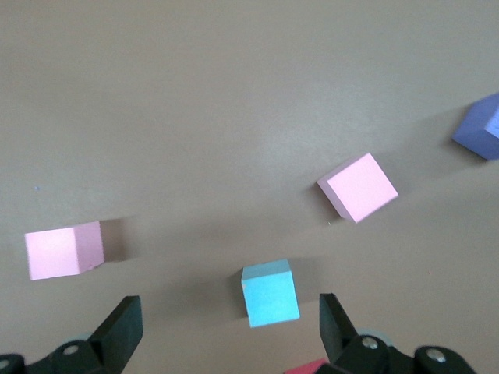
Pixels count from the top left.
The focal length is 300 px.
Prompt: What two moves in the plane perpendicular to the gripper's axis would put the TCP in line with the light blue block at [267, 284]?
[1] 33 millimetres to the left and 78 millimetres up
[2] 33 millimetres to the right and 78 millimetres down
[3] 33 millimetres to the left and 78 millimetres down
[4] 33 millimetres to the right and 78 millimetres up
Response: 2

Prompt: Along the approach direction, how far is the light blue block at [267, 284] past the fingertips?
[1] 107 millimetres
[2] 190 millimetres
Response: 2

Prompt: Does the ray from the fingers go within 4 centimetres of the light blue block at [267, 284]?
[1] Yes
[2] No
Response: 2

